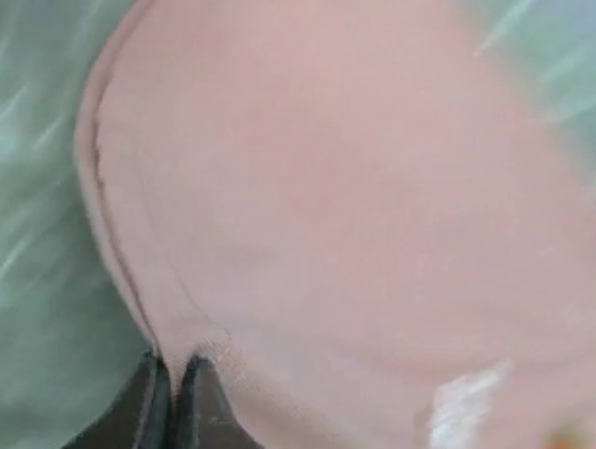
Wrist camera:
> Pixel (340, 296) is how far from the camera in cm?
43.6 cm
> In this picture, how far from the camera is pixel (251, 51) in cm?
41.0 cm
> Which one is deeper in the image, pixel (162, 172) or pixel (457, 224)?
pixel (457, 224)
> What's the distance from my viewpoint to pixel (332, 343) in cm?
43.2 cm
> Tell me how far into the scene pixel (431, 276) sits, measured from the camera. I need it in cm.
48.1 cm
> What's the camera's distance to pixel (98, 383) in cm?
35.0 cm
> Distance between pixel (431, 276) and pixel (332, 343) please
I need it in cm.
8.7 cm
